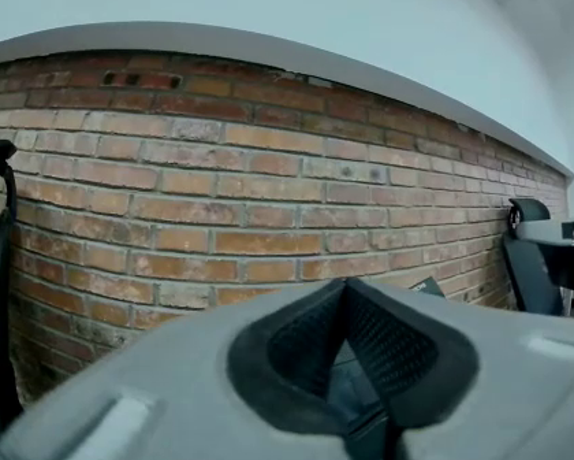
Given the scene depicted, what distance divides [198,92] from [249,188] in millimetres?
261

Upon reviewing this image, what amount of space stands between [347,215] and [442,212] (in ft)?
1.12

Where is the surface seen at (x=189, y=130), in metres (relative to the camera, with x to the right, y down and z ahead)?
(-0.227, -0.206, 0.425)

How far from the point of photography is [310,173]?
46.9cm

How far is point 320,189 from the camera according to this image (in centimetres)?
47.4

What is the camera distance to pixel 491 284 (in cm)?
58.9

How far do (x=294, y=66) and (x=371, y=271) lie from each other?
540 millimetres

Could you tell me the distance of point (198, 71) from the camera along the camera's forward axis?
1.359 feet

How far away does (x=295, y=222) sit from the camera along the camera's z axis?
46.9 centimetres

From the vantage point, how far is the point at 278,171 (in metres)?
0.46

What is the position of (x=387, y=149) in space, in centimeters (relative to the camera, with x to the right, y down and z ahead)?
(27.5, -21.9, 49.5)

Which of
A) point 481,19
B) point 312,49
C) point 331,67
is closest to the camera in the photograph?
point 312,49

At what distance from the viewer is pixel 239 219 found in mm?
452

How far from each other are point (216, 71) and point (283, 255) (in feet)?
1.52

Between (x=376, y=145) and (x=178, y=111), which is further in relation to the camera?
(x=376, y=145)

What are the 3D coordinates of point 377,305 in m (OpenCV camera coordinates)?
(0.038, 0.035, 0.085)

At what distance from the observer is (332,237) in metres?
0.48

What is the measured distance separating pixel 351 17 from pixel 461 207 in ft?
2.28

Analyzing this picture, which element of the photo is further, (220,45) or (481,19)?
(481,19)

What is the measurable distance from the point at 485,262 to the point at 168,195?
103.4 cm

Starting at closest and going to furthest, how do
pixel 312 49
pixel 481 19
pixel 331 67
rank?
pixel 312 49, pixel 331 67, pixel 481 19

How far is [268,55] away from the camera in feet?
1.18
